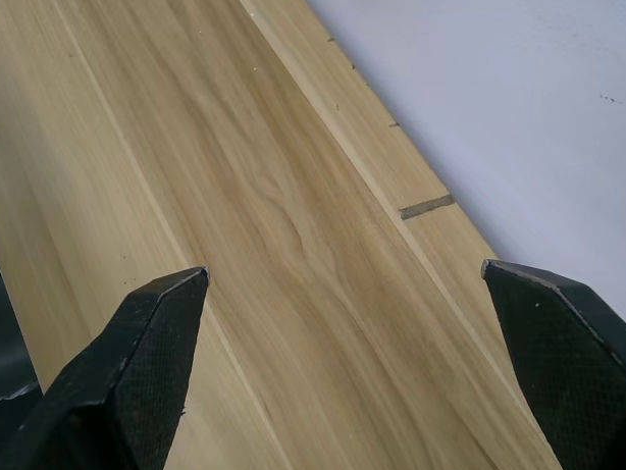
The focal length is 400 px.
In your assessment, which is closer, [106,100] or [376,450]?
[376,450]

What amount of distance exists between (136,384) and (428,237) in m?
0.22

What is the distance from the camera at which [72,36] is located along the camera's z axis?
29.1 centimetres

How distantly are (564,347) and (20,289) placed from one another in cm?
25.5

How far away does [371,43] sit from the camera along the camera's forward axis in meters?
0.32

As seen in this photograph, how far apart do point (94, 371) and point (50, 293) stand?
0.20 meters

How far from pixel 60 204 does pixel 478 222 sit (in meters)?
0.27

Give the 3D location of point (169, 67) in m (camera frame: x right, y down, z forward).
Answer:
(-0.105, -0.122, 0.290)

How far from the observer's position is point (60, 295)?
0.722 feet

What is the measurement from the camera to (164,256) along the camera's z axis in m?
0.23

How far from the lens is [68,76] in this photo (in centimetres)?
27.7

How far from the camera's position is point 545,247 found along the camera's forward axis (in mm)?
259

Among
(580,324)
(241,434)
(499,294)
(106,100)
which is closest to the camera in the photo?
(580,324)

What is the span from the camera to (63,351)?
20.9 centimetres

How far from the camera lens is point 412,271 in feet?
0.81

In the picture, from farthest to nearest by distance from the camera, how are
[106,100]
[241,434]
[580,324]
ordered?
1. [106,100]
2. [241,434]
3. [580,324]

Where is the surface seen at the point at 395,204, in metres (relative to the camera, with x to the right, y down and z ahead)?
(0.054, -0.020, 0.264)

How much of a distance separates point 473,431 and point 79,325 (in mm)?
223

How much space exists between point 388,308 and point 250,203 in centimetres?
10.8

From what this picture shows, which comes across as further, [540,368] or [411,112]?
[411,112]

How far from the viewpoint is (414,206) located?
0.26 metres

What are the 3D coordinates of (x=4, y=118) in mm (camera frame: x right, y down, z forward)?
(-202, -76, 259)

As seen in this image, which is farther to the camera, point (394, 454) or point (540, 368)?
point (394, 454)
